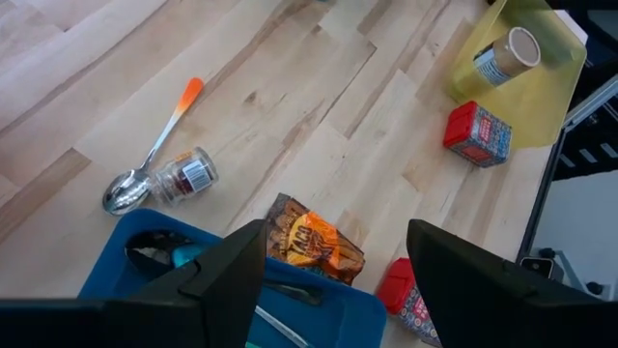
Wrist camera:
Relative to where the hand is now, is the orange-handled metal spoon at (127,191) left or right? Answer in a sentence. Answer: Measured against the claw, the orange-handled metal spoon at (127,191) lies left.
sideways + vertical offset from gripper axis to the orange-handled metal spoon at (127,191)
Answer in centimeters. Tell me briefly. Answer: Move 17.8cm left and 5.4cm down.
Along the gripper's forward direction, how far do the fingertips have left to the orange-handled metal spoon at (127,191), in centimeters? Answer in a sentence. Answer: Moving straight along its axis, the tool tip reaches the level of the orange-handled metal spoon at (127,191) after 16.4cm.
